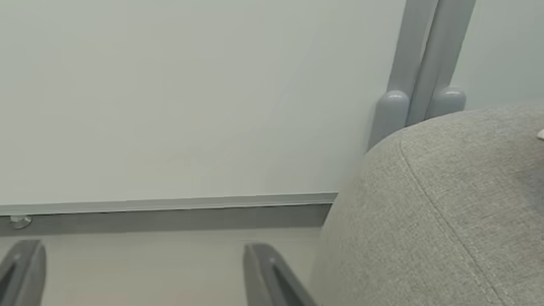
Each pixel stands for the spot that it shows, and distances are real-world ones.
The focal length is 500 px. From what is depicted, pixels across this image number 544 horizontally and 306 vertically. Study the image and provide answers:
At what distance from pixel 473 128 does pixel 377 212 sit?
0.291 feet

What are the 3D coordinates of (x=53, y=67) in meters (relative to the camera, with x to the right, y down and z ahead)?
(-0.269, -0.112, 0.599)

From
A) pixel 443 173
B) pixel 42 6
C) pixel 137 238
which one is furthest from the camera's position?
pixel 137 238

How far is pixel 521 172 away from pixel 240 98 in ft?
1.236

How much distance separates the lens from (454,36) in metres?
0.677

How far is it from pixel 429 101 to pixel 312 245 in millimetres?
250

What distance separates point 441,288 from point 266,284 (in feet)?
0.792

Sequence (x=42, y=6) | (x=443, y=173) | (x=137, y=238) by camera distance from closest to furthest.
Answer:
(x=443, y=173) → (x=42, y=6) → (x=137, y=238)

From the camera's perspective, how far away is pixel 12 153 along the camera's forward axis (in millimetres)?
647

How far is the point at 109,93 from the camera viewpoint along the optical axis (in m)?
0.630

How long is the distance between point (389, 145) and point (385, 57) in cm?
26.6

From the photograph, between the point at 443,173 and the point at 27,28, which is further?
the point at 27,28

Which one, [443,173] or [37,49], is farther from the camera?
[37,49]

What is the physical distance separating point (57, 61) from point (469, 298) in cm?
51.2

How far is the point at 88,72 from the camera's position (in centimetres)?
61.3

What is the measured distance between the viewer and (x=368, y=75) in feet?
2.245

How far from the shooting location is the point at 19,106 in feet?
2.020

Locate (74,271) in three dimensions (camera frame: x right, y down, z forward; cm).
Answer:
(-28.5, 17.5, 68.6)

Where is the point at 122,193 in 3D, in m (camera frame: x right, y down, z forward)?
(-0.215, 0.058, 0.713)

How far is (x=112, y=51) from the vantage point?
23.85 inches

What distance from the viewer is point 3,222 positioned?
77.1 cm

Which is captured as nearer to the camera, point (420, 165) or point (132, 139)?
point (420, 165)

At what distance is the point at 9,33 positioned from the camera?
1.862ft
